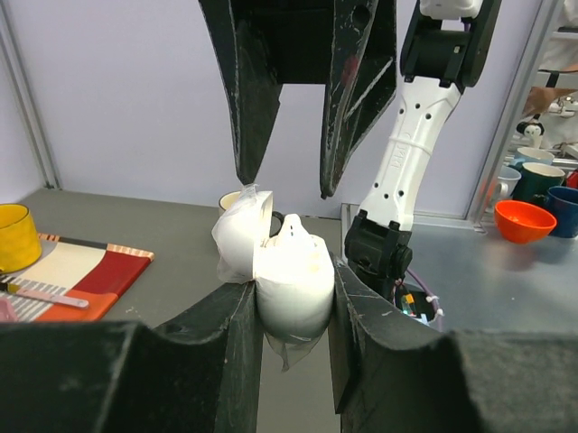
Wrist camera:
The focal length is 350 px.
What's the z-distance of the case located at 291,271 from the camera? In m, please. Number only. 0.102
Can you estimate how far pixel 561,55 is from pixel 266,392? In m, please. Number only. 0.843
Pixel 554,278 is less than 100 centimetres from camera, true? yes
